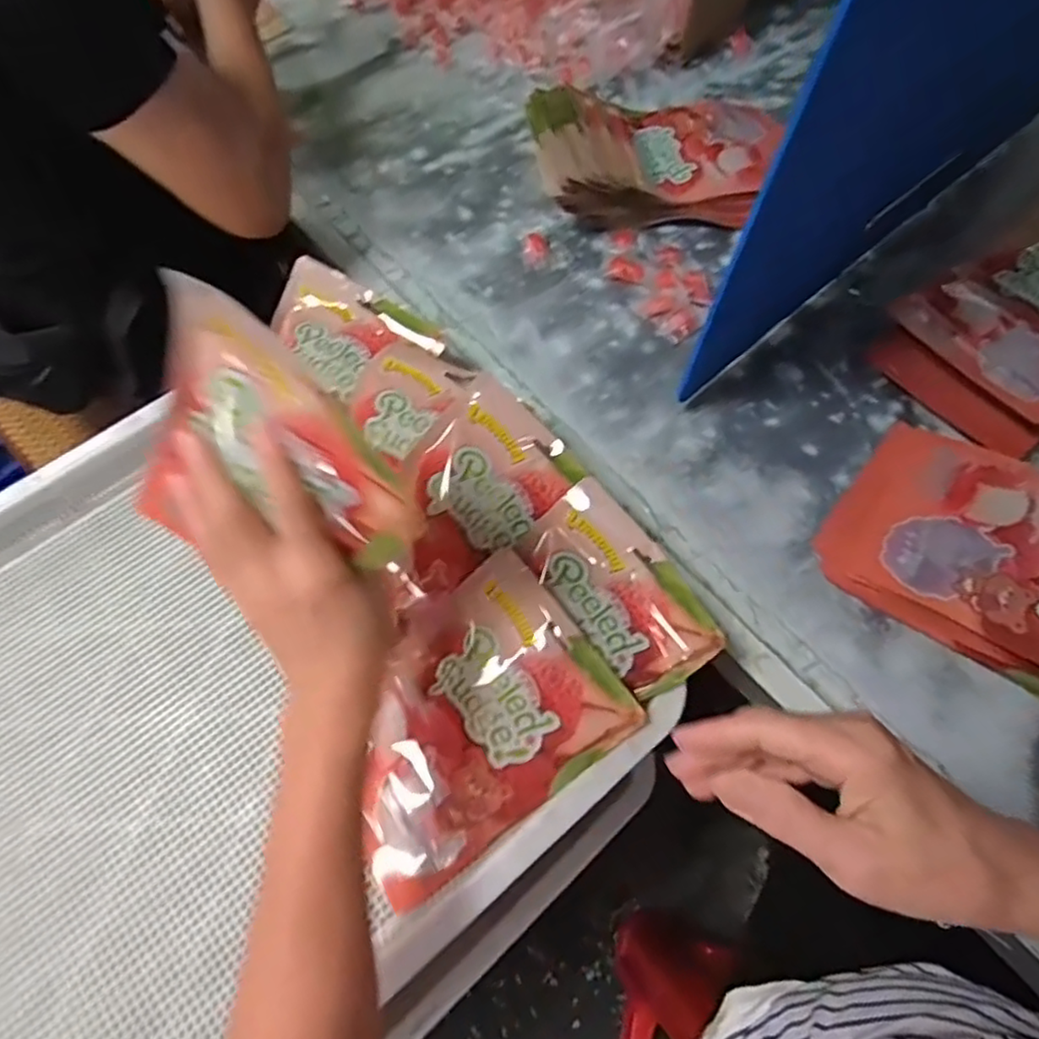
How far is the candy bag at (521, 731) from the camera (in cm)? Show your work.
Edge pixels: (373, 877), (619, 679)
True size ~ 22.1 cm
Size in pixels = sqrt((619 - 373)**2 + (877 - 679)**2) = 316 px
Focal length ~ 650 px
Depth = focal length * true size / size in pixels = 650 * 22.1 / 316 = 45.5 cm
